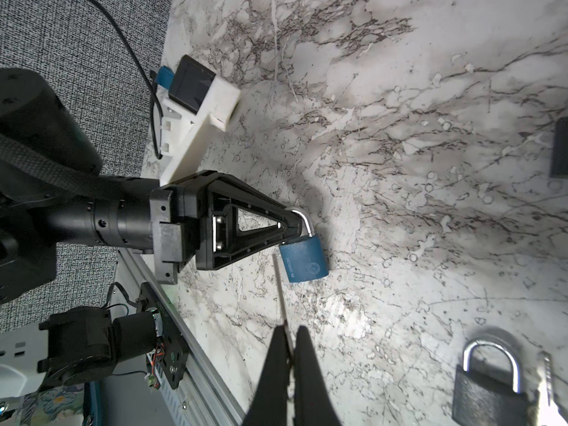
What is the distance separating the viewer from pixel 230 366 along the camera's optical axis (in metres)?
0.300

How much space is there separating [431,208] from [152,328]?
444mm

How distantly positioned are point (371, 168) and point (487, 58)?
0.094 metres

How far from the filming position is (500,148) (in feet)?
0.442

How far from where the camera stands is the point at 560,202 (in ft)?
0.387

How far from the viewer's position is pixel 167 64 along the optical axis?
50.7 cm

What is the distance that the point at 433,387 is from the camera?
0.154m

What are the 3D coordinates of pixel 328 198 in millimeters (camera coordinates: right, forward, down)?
(42, 217, -13)

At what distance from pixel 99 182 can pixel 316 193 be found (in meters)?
0.169

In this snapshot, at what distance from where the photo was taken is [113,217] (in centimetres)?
18.9

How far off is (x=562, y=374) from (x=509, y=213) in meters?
0.078

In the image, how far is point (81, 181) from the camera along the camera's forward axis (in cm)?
15.9

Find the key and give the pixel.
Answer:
(279,291)

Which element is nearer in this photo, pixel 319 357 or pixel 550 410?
pixel 550 410

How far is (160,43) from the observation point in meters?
0.584

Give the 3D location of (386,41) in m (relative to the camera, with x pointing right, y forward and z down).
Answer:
(0.084, 0.186, -0.132)

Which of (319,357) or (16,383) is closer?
(319,357)

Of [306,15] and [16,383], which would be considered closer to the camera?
[306,15]
